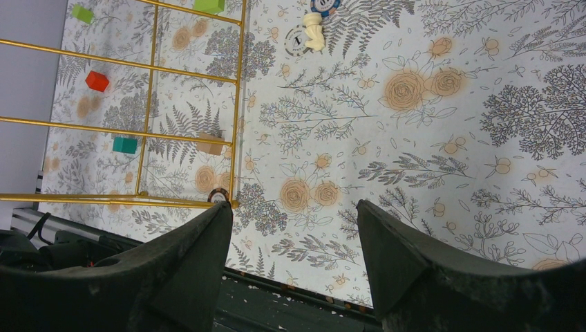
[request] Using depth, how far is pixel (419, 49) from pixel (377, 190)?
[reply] Roughly 15.7 centimeters.
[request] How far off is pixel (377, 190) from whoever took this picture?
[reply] I'd estimate 32.5 centimeters.
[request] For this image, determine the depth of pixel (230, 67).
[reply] 43.3 centimeters, roughly.
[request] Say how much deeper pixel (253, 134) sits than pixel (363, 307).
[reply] Just about 7.9 centimeters.
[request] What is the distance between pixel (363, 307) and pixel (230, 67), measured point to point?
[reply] Just about 36.0 centimeters.
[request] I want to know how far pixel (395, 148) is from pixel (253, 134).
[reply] I'd say 18.5 centimeters.
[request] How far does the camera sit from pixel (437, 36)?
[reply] Somewhere near 31.0 centimeters.
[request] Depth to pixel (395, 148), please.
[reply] I'd estimate 32.0 centimeters.
